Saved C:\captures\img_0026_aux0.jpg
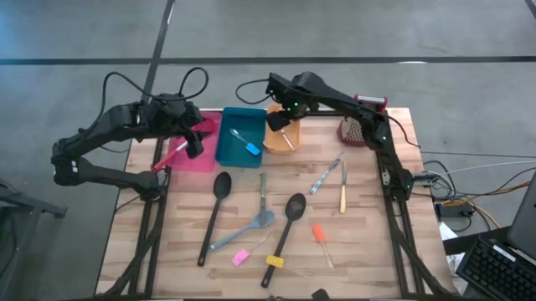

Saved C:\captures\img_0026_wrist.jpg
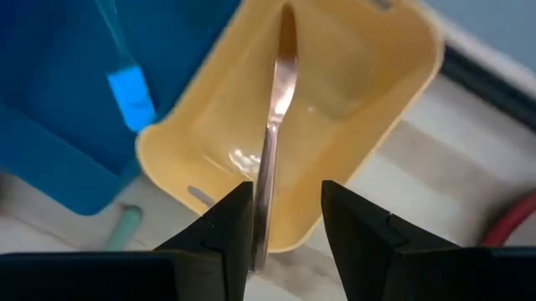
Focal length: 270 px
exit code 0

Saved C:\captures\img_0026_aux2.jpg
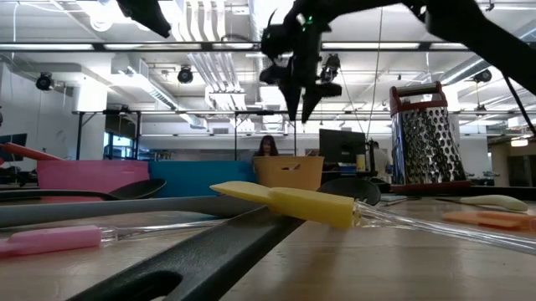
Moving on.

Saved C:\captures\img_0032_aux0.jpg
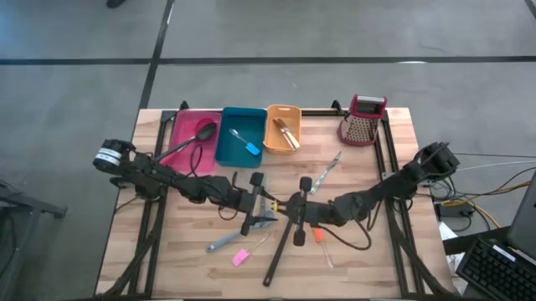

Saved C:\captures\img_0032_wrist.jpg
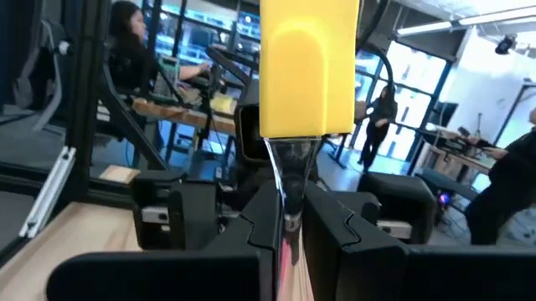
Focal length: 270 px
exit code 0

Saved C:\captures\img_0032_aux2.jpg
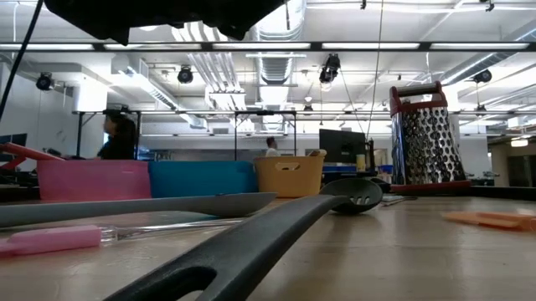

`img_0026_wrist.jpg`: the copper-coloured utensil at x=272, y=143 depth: 22cm.
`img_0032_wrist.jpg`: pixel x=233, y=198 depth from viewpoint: 18cm.
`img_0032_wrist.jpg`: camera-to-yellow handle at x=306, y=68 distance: 8cm.
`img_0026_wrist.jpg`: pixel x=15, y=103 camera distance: 27cm.
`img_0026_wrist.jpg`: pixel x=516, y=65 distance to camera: 25cm.
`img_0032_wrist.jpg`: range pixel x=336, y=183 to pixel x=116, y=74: 281cm.
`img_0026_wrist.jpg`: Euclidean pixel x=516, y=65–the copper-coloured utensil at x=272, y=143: 24cm.
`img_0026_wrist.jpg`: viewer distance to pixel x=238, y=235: 7cm.
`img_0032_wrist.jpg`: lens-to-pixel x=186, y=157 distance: 279cm.
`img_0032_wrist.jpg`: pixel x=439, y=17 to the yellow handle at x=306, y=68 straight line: 473cm.
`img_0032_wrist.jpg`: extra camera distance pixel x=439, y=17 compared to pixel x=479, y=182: 58cm.
